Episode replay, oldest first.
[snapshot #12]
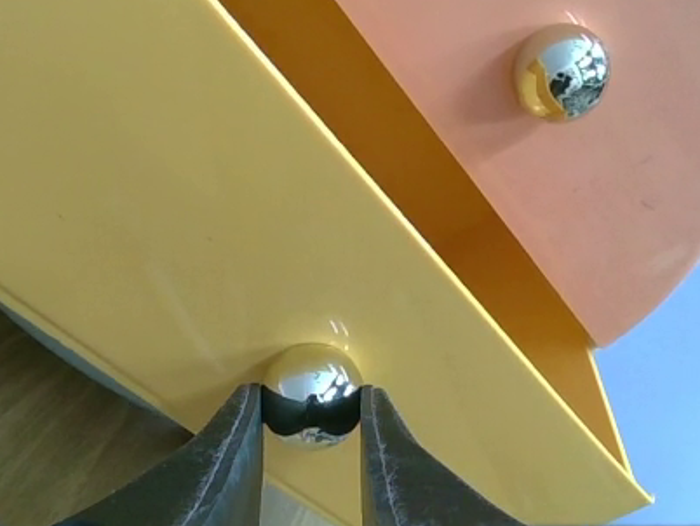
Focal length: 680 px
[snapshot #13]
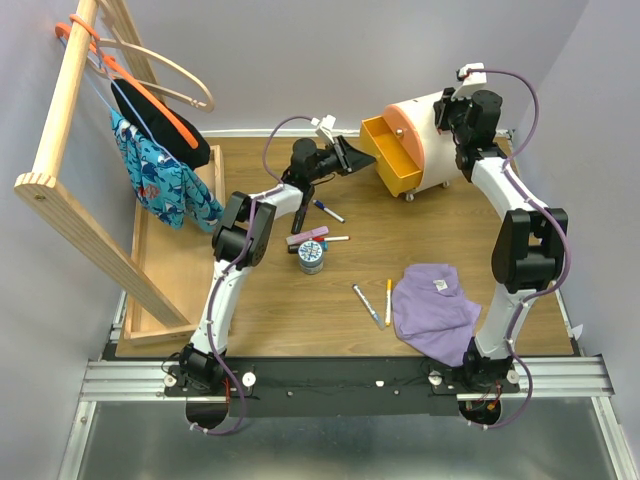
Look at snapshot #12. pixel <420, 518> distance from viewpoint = 8 centimeters
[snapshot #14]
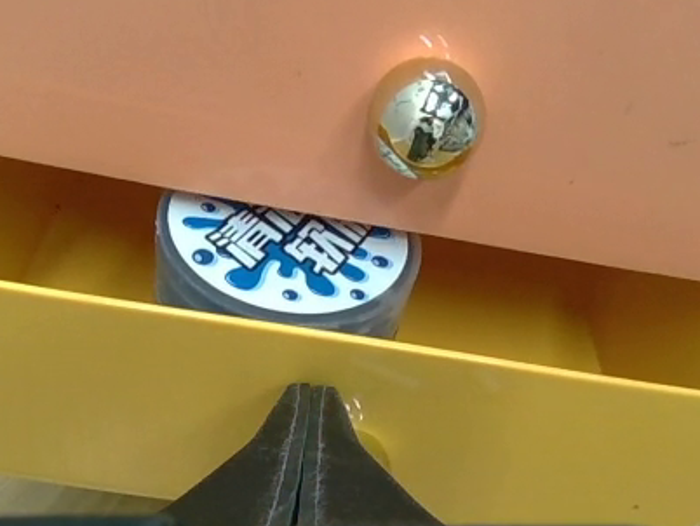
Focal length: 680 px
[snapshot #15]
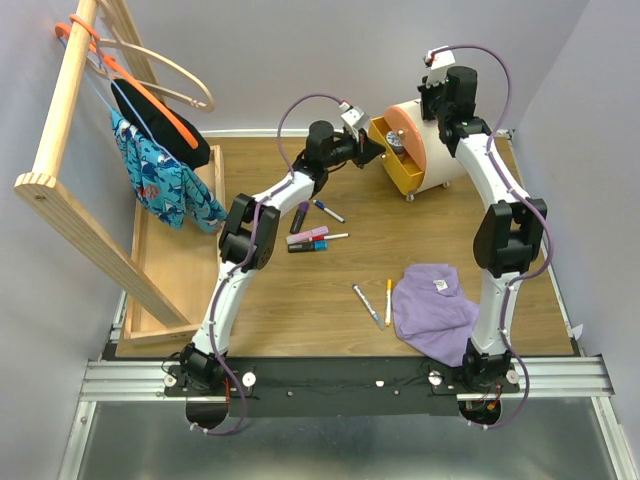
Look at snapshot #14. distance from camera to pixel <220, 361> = 14 centimeters
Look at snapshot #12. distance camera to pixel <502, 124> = 19 centimeters
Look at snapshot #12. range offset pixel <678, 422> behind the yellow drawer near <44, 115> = 57 centimeters
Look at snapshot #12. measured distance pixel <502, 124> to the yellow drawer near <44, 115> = 12 centimeters
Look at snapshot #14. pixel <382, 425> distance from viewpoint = 15 centimeters
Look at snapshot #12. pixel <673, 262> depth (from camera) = 22 centimeters
